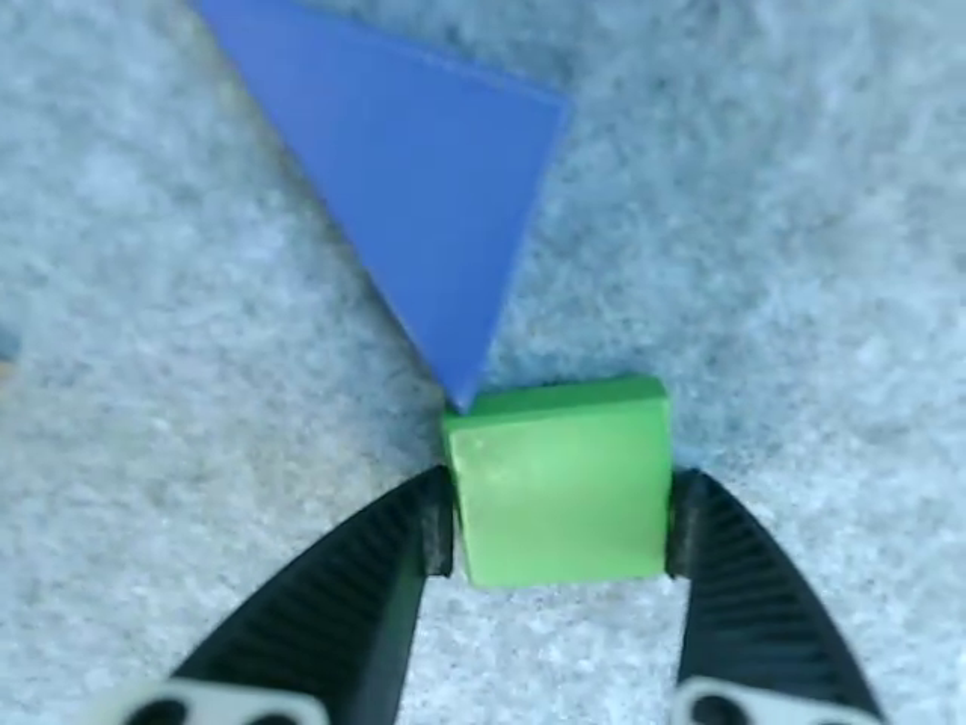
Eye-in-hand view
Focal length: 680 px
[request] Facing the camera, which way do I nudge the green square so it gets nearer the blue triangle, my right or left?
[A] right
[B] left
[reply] [A] right
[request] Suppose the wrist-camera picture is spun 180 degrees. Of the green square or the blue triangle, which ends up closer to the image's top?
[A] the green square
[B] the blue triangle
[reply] [A] the green square
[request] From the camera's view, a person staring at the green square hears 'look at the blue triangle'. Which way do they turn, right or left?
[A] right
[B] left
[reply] [B] left
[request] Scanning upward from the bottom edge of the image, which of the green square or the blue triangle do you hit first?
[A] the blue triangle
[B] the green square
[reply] [B] the green square
